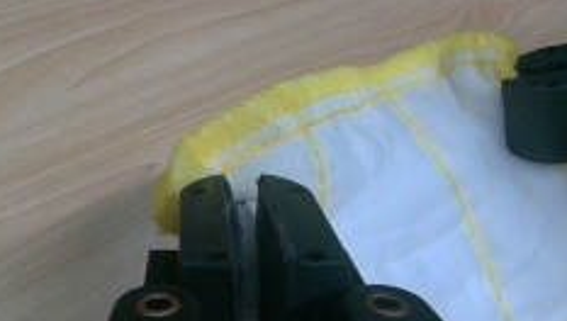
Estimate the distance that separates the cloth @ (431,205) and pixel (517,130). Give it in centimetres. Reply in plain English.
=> A string stretched from the cloth @ (431,205) to pixel (517,130) would measure 2.8 cm.
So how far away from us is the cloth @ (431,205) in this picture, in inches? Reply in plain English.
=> The cloth @ (431,205) is at a depth of 5.5 in.
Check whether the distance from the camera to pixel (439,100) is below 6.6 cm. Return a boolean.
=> False
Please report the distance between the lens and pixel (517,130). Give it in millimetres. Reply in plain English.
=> Seen from the camera, pixel (517,130) lies at a depth of 143 mm.
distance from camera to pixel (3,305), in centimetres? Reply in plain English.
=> Pixel (3,305) lies at roughly 14.1 cm from the camera.
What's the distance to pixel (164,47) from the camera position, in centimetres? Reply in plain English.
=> In camera coordinates, pixel (164,47) has a depth of 22.3 cm.
